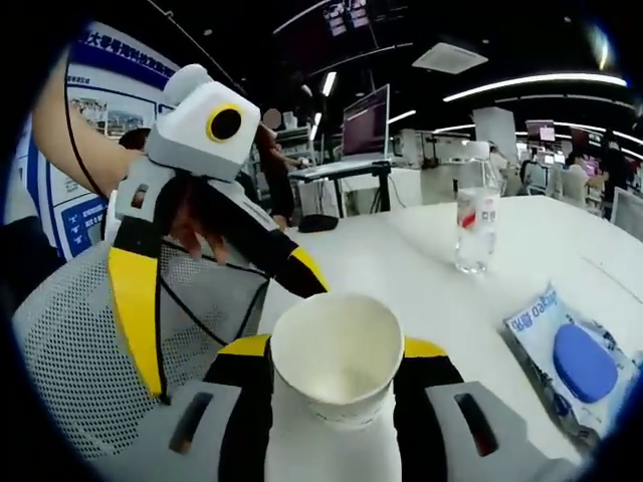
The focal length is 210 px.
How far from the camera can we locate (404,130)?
4.496 m

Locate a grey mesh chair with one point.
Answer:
(70,340)

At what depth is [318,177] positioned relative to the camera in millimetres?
524

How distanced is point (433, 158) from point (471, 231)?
5457 millimetres

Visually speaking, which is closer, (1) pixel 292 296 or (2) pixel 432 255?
(1) pixel 292 296

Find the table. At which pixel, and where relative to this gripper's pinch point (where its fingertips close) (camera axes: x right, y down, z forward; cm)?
(442, 301), offset (11.6, 1.0, 8.6)

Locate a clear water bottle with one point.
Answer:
[475, 232]

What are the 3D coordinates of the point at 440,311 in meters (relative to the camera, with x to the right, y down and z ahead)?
(0.118, 0.072, 0.199)

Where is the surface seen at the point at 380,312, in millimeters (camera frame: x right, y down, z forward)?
(24, 34, 99)

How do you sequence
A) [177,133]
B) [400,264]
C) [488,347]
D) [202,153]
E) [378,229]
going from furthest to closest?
[378,229]
[400,264]
[488,347]
[202,153]
[177,133]

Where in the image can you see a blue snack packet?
(574, 362)

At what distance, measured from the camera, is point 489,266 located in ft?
0.829

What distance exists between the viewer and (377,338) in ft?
0.297

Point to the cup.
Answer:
(337, 362)

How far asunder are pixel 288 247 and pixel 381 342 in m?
0.091

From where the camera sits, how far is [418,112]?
165.56 inches

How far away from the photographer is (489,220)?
20.8 centimetres

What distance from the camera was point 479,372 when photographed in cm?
11.8

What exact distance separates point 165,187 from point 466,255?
0.324m

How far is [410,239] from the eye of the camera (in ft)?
1.280

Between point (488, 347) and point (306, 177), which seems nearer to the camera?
point (488, 347)

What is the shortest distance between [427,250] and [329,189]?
132.8 cm
